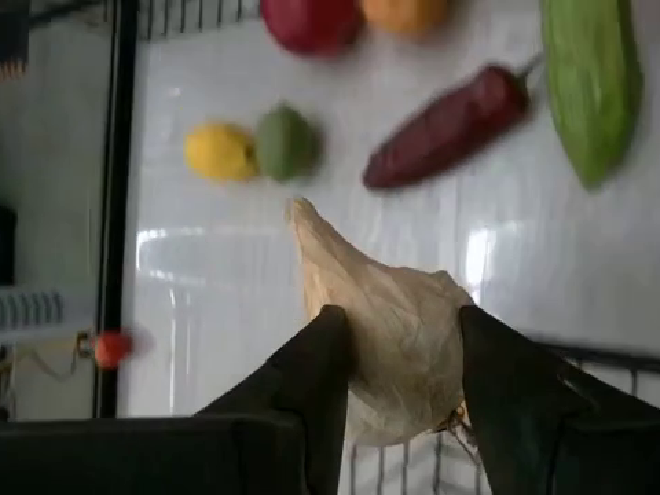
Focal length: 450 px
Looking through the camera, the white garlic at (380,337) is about 0.101 m away.
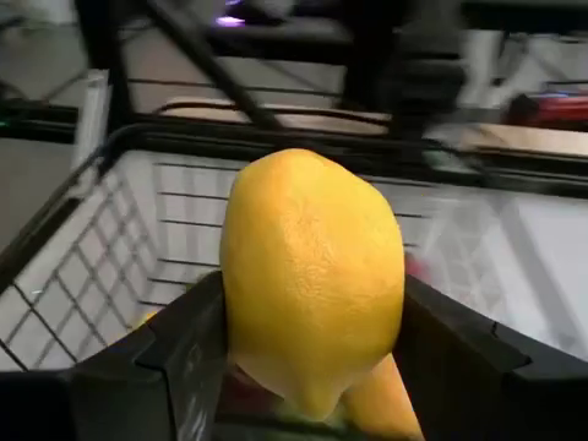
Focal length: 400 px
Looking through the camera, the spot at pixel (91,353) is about 0.285 m away.
